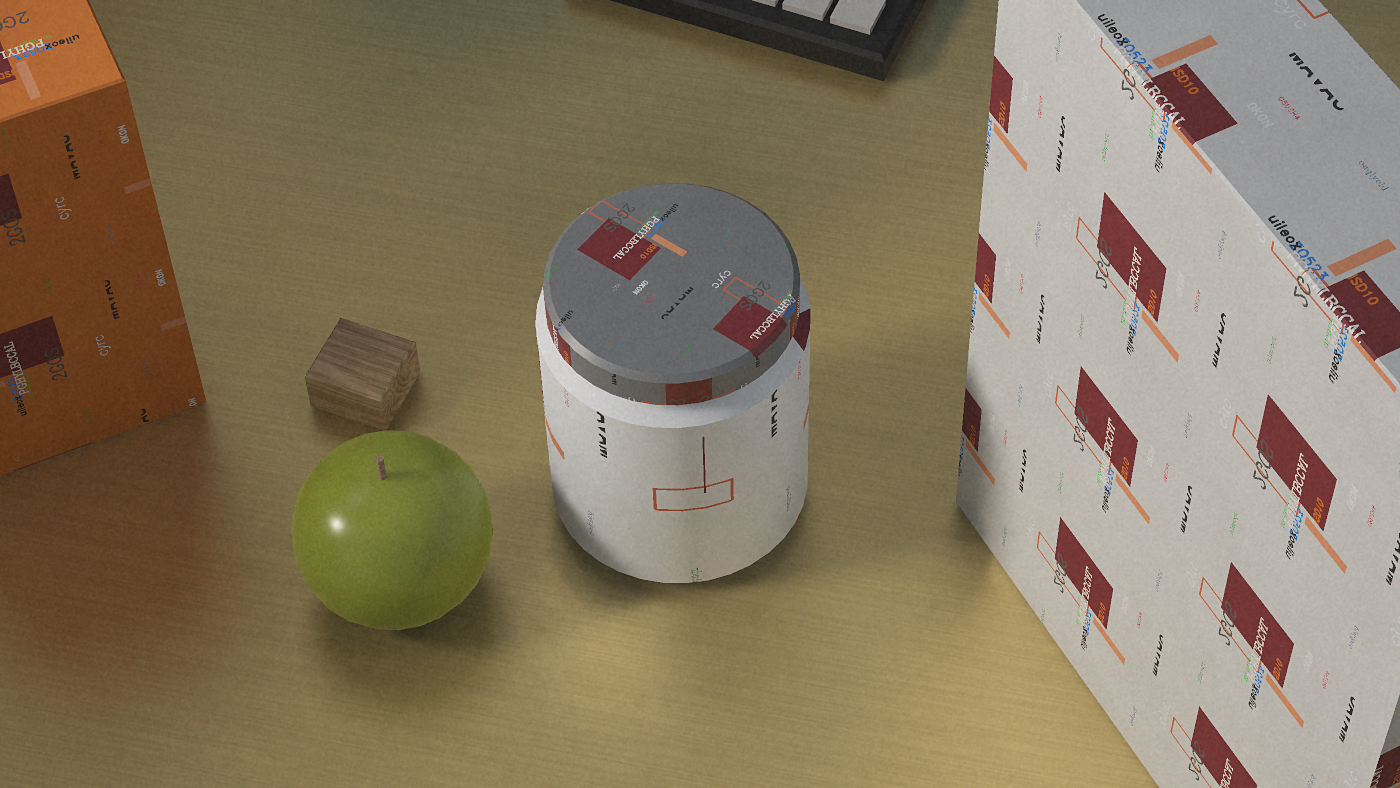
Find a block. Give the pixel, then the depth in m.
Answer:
(362,374), 1.027 m

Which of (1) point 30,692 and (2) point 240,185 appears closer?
(1) point 30,692

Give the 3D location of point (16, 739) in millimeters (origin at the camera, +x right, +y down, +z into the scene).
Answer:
(-218, 110, 965)

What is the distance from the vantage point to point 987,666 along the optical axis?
38.36 inches

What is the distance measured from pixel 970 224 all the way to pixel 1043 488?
0.18 meters

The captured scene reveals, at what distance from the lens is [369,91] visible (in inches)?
44.44

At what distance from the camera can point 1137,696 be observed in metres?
0.93

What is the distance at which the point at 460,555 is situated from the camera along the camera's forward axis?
3.129 ft

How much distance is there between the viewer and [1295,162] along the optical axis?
74.5cm

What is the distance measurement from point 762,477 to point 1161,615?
0.460 feet

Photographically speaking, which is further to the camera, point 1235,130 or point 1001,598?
point 1001,598

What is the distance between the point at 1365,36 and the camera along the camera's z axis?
1136 millimetres

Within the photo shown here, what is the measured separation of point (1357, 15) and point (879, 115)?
18.8 centimetres

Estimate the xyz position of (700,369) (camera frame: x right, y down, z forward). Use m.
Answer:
(0.000, -0.007, 0.907)

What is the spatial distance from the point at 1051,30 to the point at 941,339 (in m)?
0.27

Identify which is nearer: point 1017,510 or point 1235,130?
point 1235,130

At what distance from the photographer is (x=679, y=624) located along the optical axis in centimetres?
98.6

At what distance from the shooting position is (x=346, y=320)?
1041 mm
